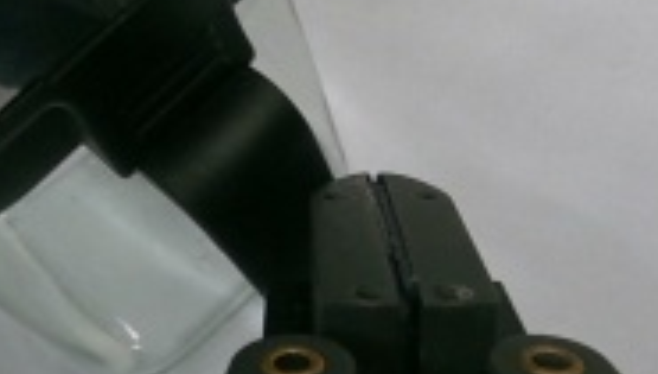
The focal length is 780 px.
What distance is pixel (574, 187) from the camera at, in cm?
16.1 centimetres
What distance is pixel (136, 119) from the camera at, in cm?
8.6 centimetres
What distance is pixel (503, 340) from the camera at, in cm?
7.4 centimetres
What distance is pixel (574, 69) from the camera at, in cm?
17.7 centimetres
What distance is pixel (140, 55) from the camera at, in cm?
8.1 centimetres
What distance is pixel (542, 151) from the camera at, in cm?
16.7 centimetres
